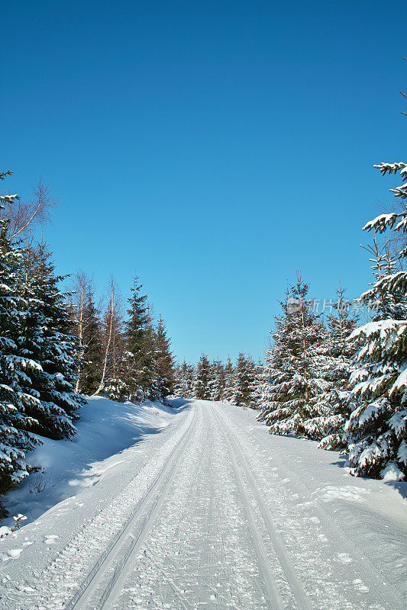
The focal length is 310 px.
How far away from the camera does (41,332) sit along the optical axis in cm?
992

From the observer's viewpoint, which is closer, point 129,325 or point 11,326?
point 11,326

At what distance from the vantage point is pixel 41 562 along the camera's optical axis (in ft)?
13.5

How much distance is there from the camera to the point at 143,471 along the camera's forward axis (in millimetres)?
8586

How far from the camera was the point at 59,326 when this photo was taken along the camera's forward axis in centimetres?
1237

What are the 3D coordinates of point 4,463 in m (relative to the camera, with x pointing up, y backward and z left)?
(-3.65, -7.05, 4.58)

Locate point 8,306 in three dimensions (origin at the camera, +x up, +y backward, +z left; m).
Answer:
(-0.03, -7.86, 5.01)

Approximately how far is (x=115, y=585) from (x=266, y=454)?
7.78m

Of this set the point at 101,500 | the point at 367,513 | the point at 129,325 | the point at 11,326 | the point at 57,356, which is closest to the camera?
the point at 367,513

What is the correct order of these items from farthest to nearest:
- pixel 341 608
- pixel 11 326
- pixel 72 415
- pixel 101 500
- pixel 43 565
pixel 72 415, pixel 11 326, pixel 101 500, pixel 43 565, pixel 341 608

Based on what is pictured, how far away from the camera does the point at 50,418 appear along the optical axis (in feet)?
34.9

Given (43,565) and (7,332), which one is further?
(7,332)

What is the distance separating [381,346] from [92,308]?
2350 cm

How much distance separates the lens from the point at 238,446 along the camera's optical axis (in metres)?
12.1

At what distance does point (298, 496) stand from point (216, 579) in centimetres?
338

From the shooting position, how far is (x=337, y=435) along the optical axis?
11.1 m

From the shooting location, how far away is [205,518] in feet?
18.0

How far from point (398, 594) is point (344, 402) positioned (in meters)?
6.11

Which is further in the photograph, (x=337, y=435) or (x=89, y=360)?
(x=89, y=360)

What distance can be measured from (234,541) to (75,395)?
9.18 metres

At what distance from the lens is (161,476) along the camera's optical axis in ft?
26.5

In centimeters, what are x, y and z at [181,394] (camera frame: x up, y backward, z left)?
(-1933, -6581, 477)

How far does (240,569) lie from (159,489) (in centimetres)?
359
